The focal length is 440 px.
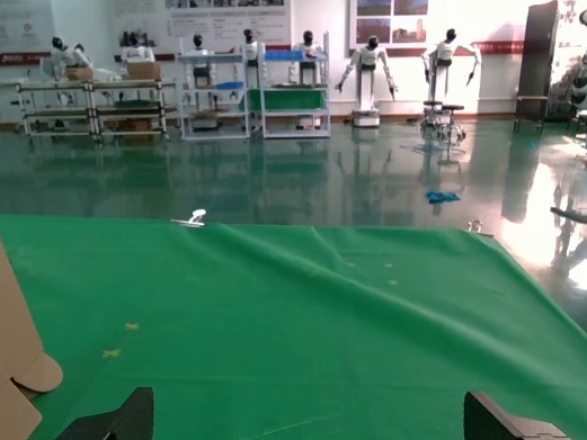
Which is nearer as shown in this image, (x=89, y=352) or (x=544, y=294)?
(x=89, y=352)

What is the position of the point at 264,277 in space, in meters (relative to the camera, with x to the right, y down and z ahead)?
(-0.044, 0.086, 0.664)

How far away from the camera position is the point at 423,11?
18.326 ft

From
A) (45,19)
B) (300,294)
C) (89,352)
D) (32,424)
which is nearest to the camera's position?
(32,424)

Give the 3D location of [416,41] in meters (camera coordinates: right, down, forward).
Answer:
(1.591, -2.322, 5.692)

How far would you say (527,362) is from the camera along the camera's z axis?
478mm

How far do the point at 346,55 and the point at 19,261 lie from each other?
5590mm

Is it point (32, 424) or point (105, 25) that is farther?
point (105, 25)

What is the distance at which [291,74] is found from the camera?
17.147 feet

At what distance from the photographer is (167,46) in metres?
5.449

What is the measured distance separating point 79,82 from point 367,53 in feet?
11.149

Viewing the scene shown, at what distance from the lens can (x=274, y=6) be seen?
5418mm

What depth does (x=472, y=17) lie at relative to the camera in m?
5.632

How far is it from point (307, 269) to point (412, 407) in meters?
0.298

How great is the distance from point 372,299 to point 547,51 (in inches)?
241.34

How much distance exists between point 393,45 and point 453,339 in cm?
581.0

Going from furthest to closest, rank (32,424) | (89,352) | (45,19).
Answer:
(45,19) → (89,352) → (32,424)

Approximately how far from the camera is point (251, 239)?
0.786 m

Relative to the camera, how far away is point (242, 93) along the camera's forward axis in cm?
534.2

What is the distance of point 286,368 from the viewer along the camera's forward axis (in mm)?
463

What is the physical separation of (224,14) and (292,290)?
18.072 feet

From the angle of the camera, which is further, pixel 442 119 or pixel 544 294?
pixel 442 119

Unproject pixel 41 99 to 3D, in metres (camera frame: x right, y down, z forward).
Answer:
(-2.983, -1.426, 5.181)
